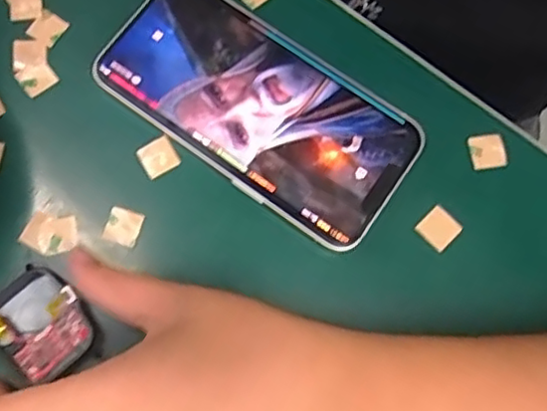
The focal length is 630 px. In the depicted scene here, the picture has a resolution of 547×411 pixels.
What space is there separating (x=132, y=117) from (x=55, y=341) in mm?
105

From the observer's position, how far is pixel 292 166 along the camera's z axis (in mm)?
283

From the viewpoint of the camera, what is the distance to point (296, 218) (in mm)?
279

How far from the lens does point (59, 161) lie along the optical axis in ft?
0.928

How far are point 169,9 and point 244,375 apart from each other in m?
0.175

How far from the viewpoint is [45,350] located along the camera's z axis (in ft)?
0.842

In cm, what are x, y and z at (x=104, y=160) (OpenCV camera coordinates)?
(-7.8, -2.1, 28.5)

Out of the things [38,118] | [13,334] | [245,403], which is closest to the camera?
[245,403]

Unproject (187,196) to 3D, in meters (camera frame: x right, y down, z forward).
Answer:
(-0.039, -0.004, 0.285)

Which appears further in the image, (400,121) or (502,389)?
(400,121)

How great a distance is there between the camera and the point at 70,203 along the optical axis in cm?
27.8

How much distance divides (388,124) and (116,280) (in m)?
0.139

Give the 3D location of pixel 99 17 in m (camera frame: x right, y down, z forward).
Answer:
(-0.085, -0.092, 0.300)

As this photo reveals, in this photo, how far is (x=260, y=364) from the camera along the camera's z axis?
21.5 cm

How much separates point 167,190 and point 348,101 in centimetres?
9.3

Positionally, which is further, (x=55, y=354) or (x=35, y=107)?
(x=35, y=107)

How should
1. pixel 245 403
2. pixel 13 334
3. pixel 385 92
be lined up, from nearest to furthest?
pixel 245 403, pixel 13 334, pixel 385 92

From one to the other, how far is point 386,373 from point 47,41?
212 mm

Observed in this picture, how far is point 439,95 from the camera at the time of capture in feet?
1.024

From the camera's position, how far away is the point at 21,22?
294 mm

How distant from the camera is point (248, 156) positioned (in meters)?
0.282

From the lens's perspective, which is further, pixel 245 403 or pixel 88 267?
pixel 88 267

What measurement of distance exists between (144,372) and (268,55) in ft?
0.517
